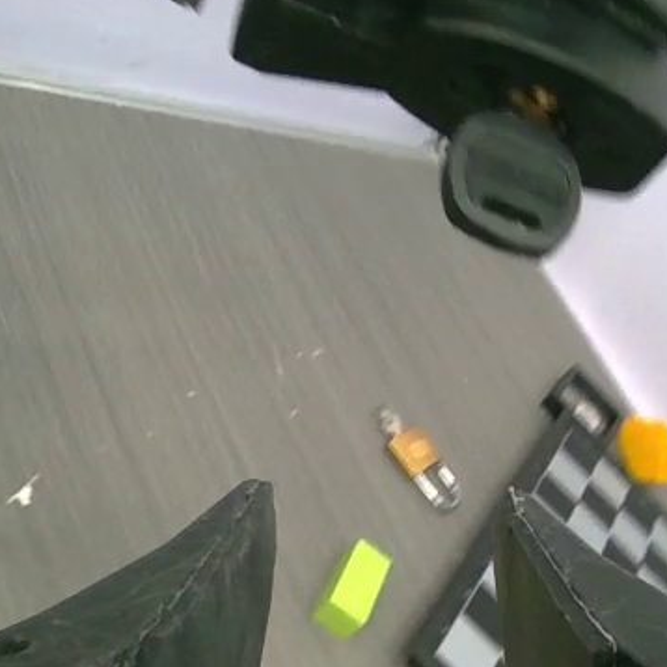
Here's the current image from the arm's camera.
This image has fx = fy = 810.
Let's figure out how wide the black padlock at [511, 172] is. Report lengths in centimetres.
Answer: 2.7 centimetres
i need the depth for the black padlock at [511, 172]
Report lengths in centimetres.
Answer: 14.5 centimetres
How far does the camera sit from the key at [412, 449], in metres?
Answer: 0.575 metres
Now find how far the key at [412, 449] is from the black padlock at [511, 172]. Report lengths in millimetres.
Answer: 437 millimetres
